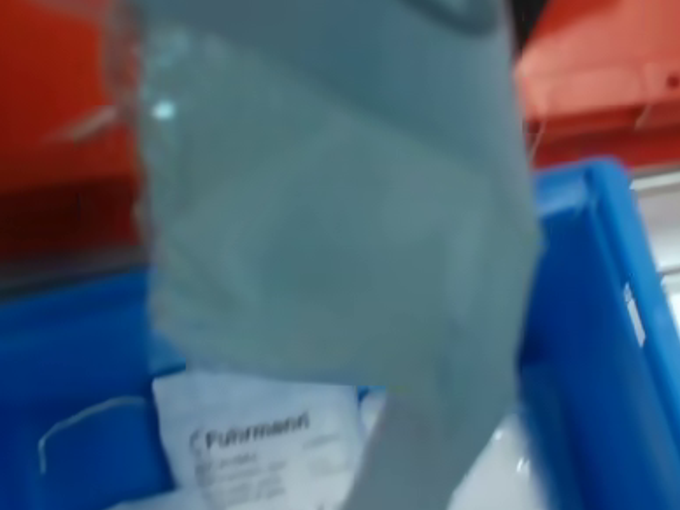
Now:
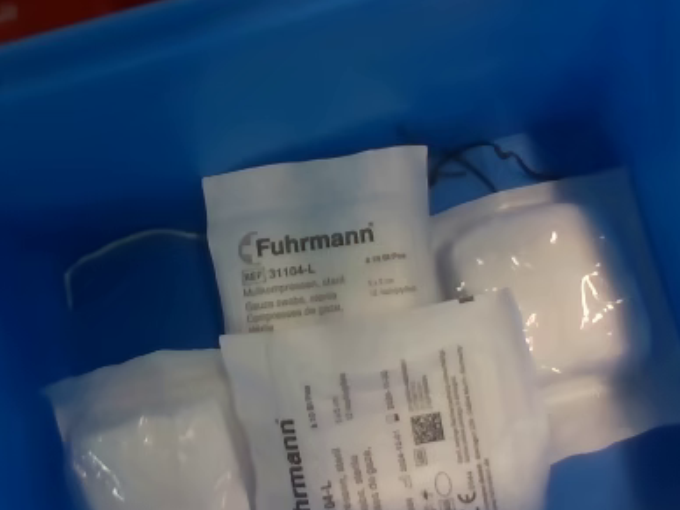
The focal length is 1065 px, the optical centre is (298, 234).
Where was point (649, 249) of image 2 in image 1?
[568, 437]
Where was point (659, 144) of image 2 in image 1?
[581, 365]
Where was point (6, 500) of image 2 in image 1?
out of view
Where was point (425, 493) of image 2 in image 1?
out of view
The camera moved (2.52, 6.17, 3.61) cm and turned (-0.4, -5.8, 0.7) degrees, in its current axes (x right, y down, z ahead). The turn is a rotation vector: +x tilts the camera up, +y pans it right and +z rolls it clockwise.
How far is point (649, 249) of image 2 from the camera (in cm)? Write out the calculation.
Same point in image 1: (568, 437)
Lens distortion: small
Without the rotation = (568, 437) rotated by (0.4, 5.8, -0.7) degrees = (688, 432)
Parallax in y = 432 − 249 = 183 px
Pixels from centre = 432 − 234 = 198 px
Depth = (focal length × move down − pixels from centre × move ahead) / parallax = (1065 × 6.17 − 198 × 3.61) / 183 = (6571.05 − 714.78) / 183 = 5856.27 / 183 = 32.0 cm
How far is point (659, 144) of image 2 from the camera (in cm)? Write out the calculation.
Same point in image 1: (581, 365)
Lens distortion: small
Without the rotation = (581, 365) rotated by (0.4, 5.8, -0.7) degrees = (701, 357)
Parallax in y = 357 − 144 = 213 px
Pixels from centre = 357 − 234 = 123 px
Depth = (focal length × move down − pixels from centre × move ahead) / parallax = (1065 × 6.17 − 123 × 3.61) / 213 = (6571.05 − 444.03) / 213 = 6127.02 / 213 = 28.8 cm
